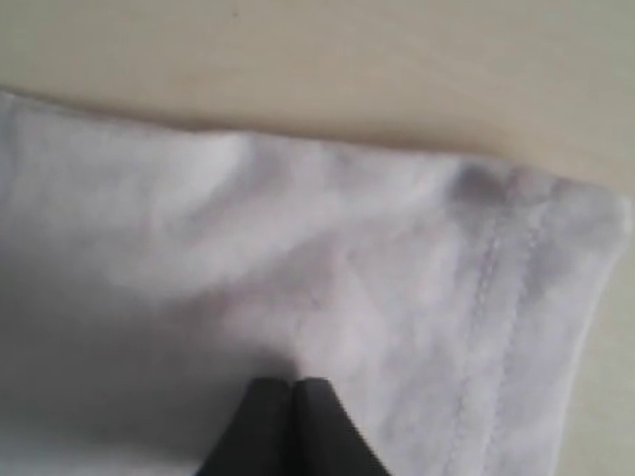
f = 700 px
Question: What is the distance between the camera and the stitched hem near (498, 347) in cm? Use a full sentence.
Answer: The image puts the stitched hem near (498, 347) at a depth of 12.9 cm.

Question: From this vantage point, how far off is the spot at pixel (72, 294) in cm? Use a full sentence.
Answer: Along the camera's viewing axis, the spot at pixel (72, 294) is 12.0 cm out.

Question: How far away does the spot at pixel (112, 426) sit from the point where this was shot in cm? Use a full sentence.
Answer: The range from the camera to the spot at pixel (112, 426) is 12.3 cm.

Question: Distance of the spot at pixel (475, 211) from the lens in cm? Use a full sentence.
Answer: The distance between the lens and the spot at pixel (475, 211) is 12.5 cm.

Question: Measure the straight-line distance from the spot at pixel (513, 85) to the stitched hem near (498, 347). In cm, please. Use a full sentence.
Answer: Between the spot at pixel (513, 85) and the stitched hem near (498, 347), the distance is 4.6 cm.

